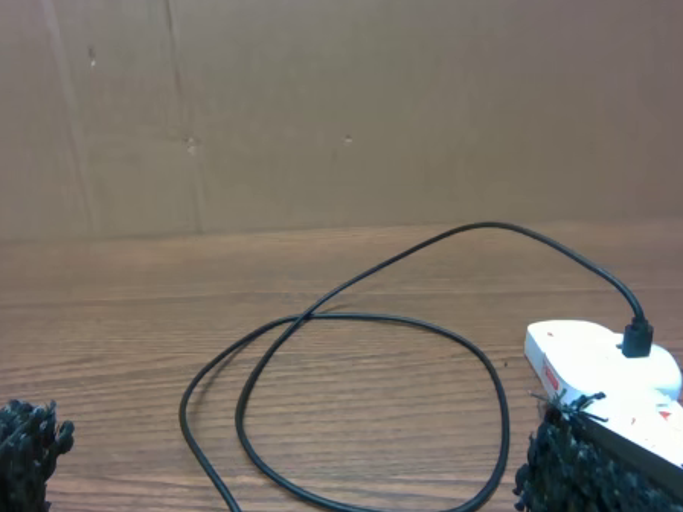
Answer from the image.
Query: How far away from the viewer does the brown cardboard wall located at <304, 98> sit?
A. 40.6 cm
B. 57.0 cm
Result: B. 57.0 cm
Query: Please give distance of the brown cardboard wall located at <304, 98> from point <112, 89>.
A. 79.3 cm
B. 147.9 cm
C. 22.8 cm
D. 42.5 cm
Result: C. 22.8 cm
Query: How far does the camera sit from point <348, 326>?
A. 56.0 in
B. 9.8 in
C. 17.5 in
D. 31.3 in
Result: C. 17.5 in
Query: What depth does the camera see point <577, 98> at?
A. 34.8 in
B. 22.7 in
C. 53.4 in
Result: B. 22.7 in
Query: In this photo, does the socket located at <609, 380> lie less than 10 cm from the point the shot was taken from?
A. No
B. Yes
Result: A. No
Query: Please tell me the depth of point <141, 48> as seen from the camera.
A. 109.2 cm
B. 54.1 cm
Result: B. 54.1 cm
